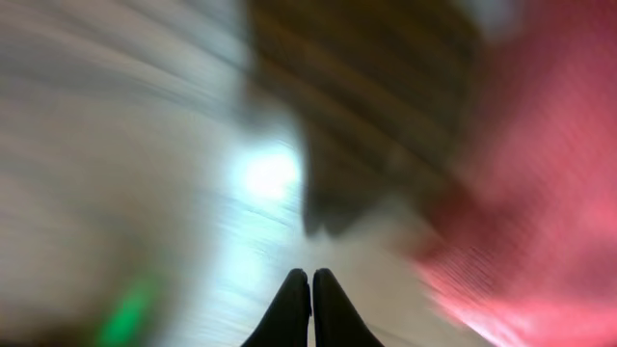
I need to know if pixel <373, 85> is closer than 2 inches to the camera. nope
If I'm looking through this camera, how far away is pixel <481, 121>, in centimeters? approx. 7.6 centimeters
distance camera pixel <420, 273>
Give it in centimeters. approx. 11.2 centimeters
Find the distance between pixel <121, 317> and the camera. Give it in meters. approx. 0.146 meters
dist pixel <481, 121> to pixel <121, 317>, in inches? approx. 6.6 inches
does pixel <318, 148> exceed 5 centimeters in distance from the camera yep
